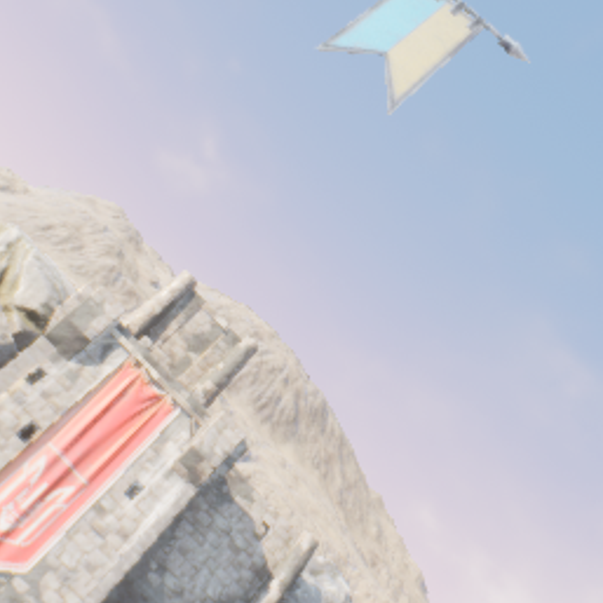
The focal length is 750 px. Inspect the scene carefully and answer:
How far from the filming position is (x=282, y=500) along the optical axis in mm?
75649

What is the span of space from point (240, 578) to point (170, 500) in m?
6.03

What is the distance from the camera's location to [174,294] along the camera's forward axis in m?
40.5

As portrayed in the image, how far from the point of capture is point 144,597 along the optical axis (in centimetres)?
3559

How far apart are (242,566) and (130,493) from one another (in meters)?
6.54

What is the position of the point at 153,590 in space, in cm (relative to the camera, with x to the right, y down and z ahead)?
(-577, 1162, 3576)

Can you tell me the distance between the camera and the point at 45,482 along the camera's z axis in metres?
32.0

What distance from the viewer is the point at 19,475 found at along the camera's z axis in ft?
104

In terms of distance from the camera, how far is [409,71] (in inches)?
81.7

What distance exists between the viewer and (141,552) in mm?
32914

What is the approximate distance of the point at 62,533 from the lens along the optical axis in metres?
32.0

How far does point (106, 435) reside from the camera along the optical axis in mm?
33168

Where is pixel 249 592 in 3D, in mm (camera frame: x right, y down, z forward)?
(-1845, 12449, 37176)

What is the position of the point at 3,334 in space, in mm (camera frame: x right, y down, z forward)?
(-12180, 904, 34664)

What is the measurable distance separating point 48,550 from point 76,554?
1042 millimetres
